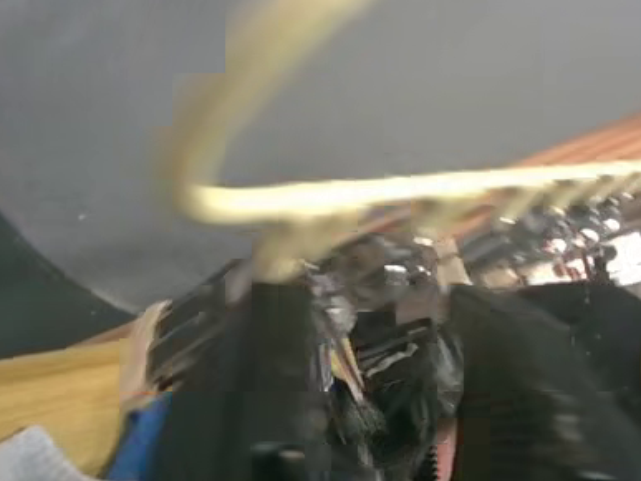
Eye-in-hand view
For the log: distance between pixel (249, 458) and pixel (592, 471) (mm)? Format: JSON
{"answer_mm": 36}
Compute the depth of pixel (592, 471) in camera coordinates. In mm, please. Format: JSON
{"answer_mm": 66}
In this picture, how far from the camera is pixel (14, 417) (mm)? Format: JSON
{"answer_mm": 314}
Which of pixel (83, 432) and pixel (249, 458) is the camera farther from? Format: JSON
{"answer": "pixel (83, 432)"}
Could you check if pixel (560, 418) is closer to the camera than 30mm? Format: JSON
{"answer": false}
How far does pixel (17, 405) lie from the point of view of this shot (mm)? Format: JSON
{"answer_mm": 318}
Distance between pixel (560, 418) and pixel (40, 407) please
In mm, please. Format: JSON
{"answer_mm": 312}
